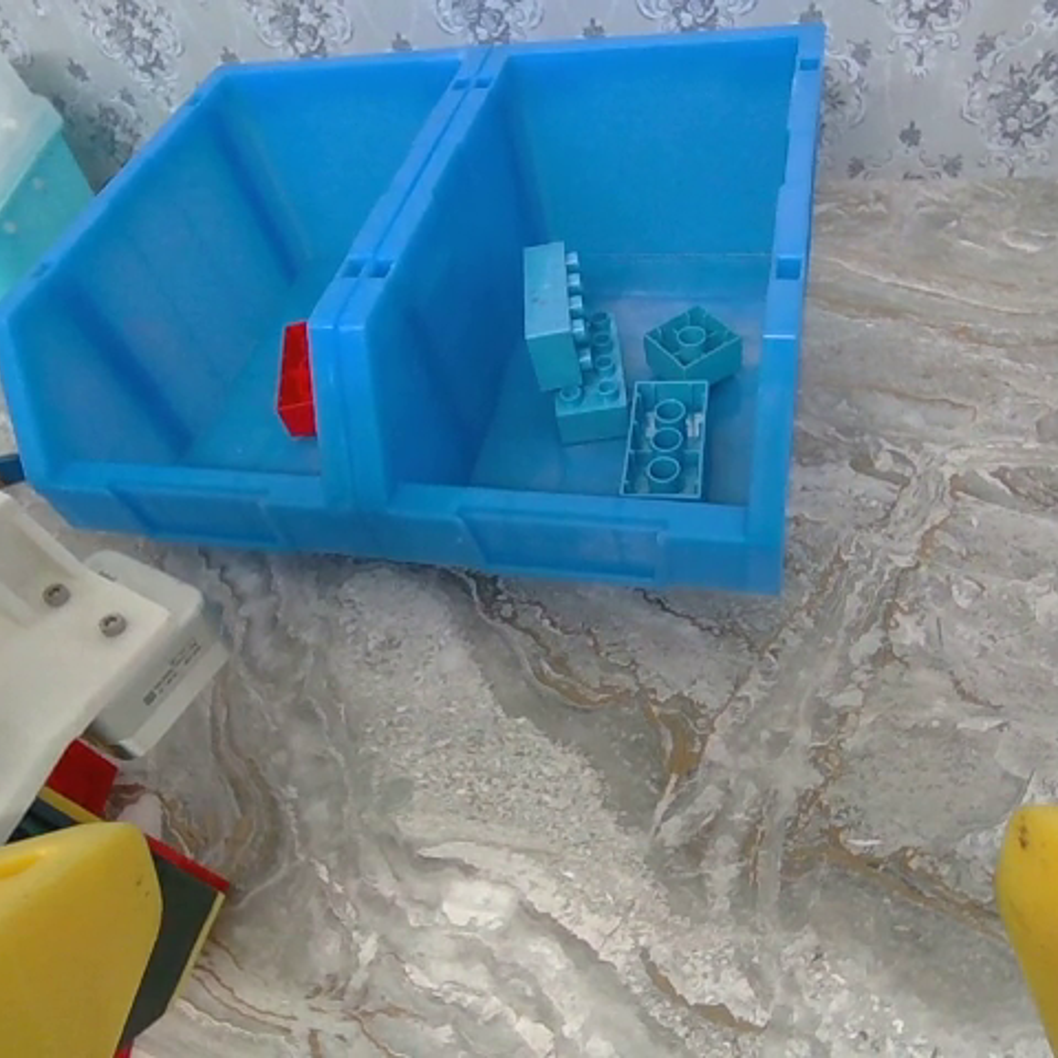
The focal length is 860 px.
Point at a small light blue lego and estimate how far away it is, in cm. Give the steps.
Position in the image: (664, 463)
Edge pixels: (630, 437), (705, 441)
Apparent size = √((705 − 630)² + (441 − 437)²) = 75 px
Physical size ≈ 3.2 cm
Depth = focal length × physical size / apparent size = 860 × 3.2 / 75 = 36.7 cm
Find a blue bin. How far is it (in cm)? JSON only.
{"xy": [411, 166], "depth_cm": 34.8}
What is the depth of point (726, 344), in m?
0.380
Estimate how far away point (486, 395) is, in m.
0.395
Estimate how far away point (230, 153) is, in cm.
44.3
